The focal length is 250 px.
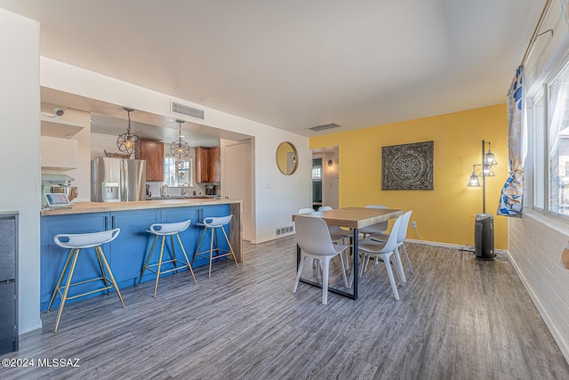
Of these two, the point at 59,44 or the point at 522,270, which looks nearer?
the point at 59,44

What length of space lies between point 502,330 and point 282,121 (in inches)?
163

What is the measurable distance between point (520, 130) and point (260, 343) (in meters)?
3.24

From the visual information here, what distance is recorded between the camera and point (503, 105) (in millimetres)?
3877

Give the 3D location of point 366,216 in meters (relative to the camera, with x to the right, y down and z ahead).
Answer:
(0.88, 0.29, 2.65)

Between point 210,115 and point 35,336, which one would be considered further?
point 210,115

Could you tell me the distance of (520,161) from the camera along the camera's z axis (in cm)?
260

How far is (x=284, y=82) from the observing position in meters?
3.05

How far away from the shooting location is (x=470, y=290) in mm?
2561

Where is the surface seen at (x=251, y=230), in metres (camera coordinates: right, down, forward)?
(-0.67, 0.82, 4.96)

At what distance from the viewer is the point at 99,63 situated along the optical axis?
8.38ft

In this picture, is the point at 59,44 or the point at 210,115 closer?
the point at 59,44

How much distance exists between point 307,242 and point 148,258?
1833 mm

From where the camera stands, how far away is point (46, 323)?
1.98 m

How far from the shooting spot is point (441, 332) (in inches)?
72.7

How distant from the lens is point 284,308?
7.32 feet

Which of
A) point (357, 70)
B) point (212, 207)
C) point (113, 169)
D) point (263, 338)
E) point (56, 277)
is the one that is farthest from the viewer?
point (113, 169)

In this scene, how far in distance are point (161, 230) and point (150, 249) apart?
431 millimetres

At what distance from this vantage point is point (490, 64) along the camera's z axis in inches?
104

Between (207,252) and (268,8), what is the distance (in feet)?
9.08

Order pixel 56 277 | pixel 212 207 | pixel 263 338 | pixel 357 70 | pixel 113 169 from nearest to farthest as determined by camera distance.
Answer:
1. pixel 263 338
2. pixel 56 277
3. pixel 357 70
4. pixel 212 207
5. pixel 113 169

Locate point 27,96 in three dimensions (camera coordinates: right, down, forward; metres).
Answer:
(-1.97, -0.71, 1.89)

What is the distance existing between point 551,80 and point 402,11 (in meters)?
1.57
